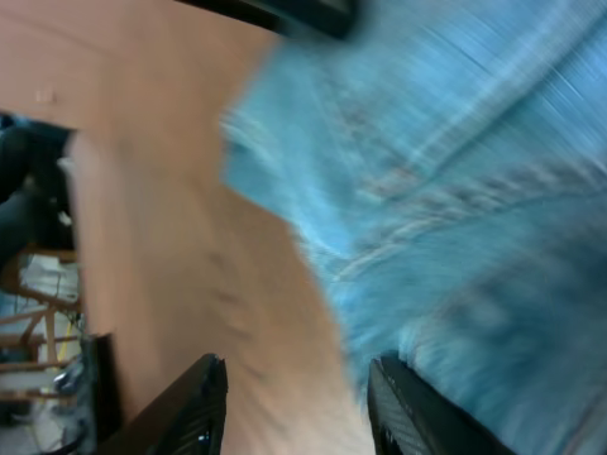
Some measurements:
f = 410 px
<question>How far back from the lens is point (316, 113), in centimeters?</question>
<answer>Point (316, 113) sits about 25.2 centimeters away.</answer>
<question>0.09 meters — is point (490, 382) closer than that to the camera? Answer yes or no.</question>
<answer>No</answer>
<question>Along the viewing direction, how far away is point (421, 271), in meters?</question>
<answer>0.188 meters.</answer>
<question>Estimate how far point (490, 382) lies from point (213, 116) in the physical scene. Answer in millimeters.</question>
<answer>Approximately 278 millimeters.</answer>
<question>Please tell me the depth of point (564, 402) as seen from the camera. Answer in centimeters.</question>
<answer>Close to 14.3 centimeters.</answer>
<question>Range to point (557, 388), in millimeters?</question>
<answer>145 millimeters, roughly.</answer>
